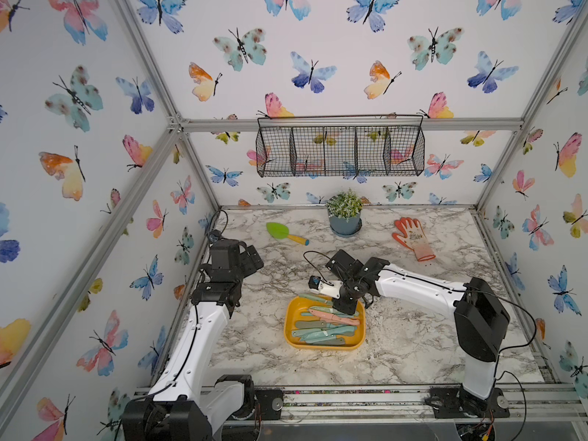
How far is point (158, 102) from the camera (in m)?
0.868
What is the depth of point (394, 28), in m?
0.765
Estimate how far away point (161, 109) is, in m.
0.885
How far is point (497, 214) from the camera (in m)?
1.154
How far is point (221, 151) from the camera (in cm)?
104.5
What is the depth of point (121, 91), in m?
0.743
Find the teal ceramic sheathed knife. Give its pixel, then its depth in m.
(307, 336), 0.858 m
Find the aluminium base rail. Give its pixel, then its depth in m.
(272, 405), 0.750 m
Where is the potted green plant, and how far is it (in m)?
(344, 207), 1.013 m
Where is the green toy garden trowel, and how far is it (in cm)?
(280, 231), 115.3 cm
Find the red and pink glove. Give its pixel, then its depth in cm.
(413, 236), 110.7 cm
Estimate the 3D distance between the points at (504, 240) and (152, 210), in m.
1.282
